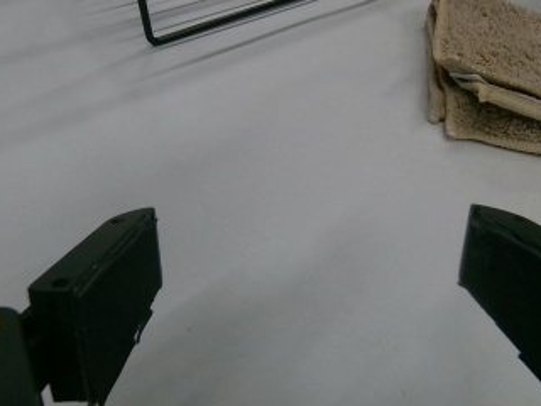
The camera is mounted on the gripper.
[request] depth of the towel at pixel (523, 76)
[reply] roughly 20.0 cm
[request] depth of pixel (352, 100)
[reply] roughly 20.3 cm
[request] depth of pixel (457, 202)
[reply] roughly 16.6 cm
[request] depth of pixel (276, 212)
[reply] roughly 15.5 cm
